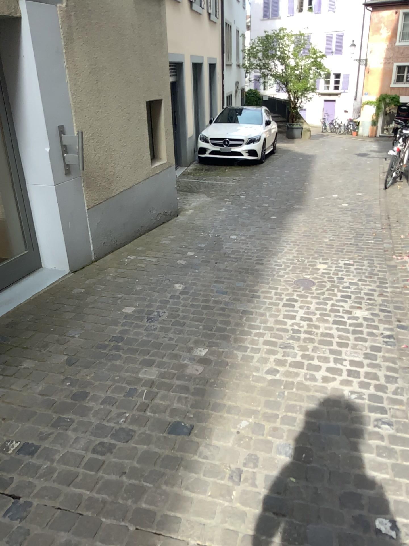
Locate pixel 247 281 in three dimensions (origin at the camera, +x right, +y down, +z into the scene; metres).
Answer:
(0.38, 0.13, 3.98)

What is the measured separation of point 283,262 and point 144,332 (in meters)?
1.81

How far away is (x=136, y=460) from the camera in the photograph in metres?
2.03

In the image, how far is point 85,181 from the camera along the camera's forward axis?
4.19m

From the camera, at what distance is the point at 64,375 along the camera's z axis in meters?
2.65

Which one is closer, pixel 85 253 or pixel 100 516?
pixel 100 516

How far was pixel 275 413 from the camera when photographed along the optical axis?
7.62 feet

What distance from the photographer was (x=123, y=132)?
476 cm

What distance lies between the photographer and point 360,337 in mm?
3055

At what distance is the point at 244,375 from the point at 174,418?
546 millimetres

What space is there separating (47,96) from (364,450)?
3297 millimetres

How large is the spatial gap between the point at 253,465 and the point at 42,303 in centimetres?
226

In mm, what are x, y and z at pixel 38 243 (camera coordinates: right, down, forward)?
(-1465, -211, 3998)

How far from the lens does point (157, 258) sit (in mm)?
4535

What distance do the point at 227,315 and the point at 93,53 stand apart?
2.67 metres

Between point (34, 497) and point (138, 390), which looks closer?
point (34, 497)

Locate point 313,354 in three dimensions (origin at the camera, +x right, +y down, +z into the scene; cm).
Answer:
(69, 55, 286)

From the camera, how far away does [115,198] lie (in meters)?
4.75

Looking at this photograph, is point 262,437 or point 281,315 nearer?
point 262,437

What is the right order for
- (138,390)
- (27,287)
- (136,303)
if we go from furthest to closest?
1. (27,287)
2. (136,303)
3. (138,390)

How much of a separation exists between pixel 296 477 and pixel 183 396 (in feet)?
2.50

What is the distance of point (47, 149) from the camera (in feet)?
12.0

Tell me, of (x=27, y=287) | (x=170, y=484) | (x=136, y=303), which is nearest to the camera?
(x=170, y=484)
